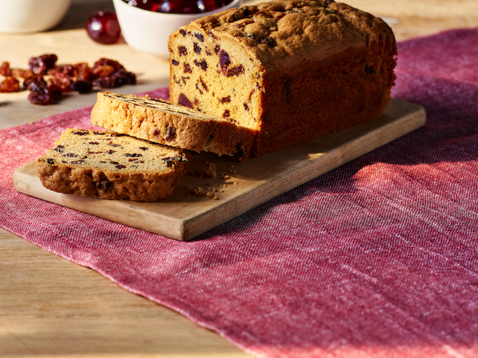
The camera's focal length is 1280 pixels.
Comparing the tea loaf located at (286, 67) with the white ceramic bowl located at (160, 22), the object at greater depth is the white ceramic bowl.
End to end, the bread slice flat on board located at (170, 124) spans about 0.085 m.
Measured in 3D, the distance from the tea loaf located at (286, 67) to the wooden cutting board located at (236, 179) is 0.071 m.
